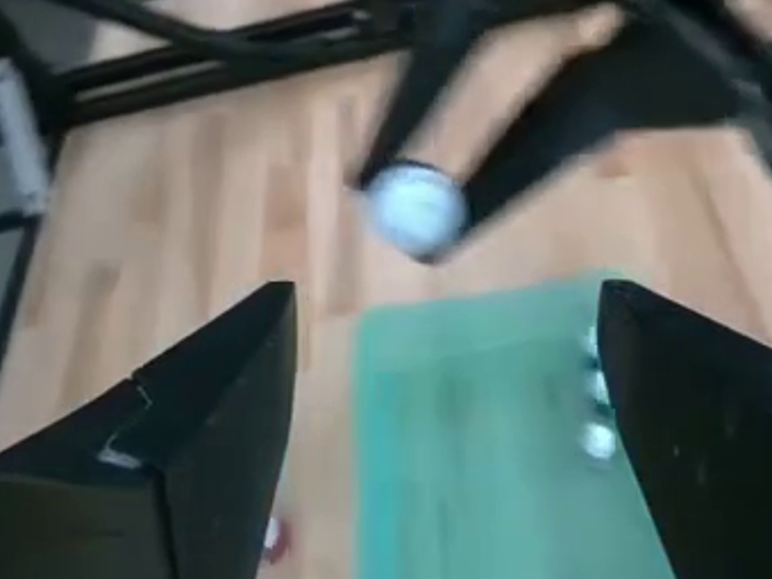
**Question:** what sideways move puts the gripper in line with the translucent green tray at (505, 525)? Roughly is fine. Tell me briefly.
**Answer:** About 58 mm right.

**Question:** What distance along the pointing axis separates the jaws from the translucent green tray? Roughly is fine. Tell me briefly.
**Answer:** That'd be 258 mm.

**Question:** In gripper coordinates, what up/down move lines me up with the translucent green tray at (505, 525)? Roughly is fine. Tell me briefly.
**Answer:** Move 295 mm down.

